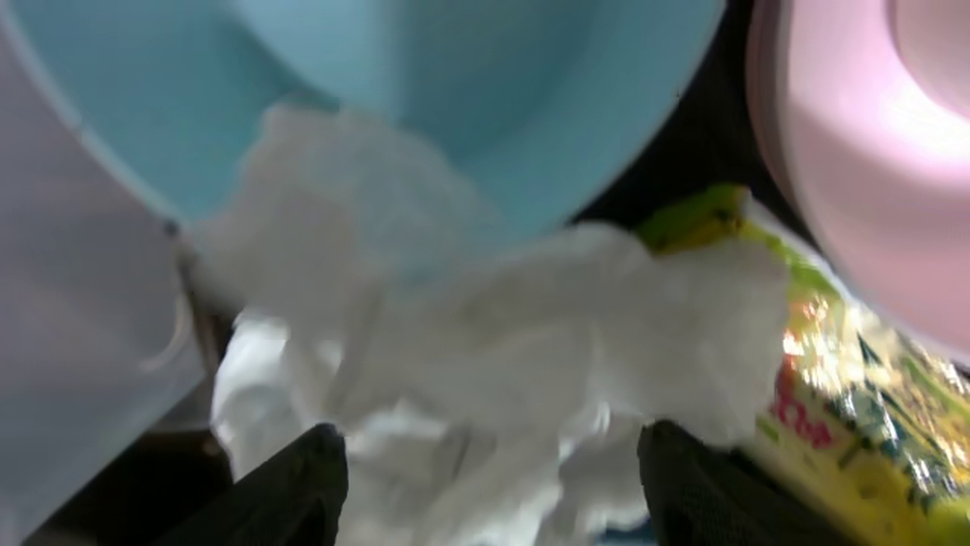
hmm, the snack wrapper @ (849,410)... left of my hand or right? right
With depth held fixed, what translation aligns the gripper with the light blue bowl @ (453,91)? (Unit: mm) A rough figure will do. 8 to the left / 59 up
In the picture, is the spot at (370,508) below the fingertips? Yes
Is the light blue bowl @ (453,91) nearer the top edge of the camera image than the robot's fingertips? Yes
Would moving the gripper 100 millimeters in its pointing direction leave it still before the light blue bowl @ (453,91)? No
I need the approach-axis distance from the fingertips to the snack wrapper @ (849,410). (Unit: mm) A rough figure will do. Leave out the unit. 29
